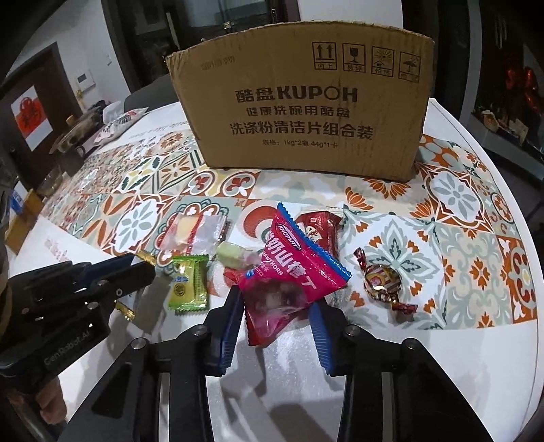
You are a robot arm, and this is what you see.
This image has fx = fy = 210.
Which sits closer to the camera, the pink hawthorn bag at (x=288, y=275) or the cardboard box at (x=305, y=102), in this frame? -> The pink hawthorn bag
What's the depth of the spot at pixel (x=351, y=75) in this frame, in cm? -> 11.4 centimeters
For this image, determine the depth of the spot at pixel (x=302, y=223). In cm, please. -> 17.2 centimeters
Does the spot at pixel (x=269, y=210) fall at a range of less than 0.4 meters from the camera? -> Yep
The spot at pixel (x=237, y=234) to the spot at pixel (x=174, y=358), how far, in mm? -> 128 millimeters
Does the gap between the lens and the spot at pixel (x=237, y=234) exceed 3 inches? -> Yep
